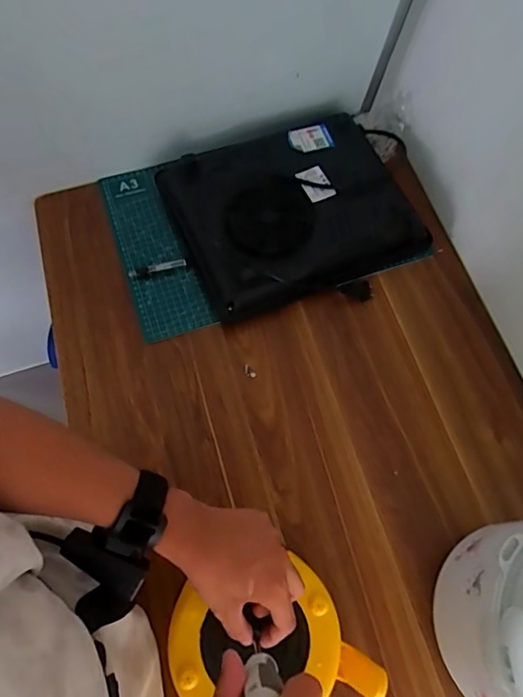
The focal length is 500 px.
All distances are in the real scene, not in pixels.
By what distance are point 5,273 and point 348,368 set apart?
92.9 centimetres

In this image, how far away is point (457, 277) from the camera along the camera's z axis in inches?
29.66

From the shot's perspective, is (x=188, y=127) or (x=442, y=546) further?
(x=188, y=127)

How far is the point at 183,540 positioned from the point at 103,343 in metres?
0.379

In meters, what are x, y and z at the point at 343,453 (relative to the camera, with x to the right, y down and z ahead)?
(0.106, 0.135, 0.639)

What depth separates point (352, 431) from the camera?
0.649 metres

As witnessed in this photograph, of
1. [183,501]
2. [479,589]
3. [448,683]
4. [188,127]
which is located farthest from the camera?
[188,127]

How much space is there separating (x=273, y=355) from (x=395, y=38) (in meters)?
0.496

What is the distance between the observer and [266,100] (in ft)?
2.535

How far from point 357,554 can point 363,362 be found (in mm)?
246

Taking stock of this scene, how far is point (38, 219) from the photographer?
761mm

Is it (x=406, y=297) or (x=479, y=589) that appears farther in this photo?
(x=406, y=297)

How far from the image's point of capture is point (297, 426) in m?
0.652

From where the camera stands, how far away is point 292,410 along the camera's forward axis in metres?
0.659

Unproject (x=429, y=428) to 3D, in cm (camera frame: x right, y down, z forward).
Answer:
(22.1, 10.6, 65.5)

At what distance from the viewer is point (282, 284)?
0.691 m

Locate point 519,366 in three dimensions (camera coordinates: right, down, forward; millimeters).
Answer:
(377, 27, 726)

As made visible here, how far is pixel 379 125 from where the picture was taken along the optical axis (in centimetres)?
85.2

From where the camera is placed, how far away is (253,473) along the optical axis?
622mm

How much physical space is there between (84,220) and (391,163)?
19.83 inches

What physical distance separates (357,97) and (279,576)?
0.788 metres

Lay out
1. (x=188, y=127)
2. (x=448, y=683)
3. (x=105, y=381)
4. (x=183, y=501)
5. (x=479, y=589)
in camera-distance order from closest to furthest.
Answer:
(x=183, y=501)
(x=479, y=589)
(x=448, y=683)
(x=105, y=381)
(x=188, y=127)

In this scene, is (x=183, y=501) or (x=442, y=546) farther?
(x=442, y=546)
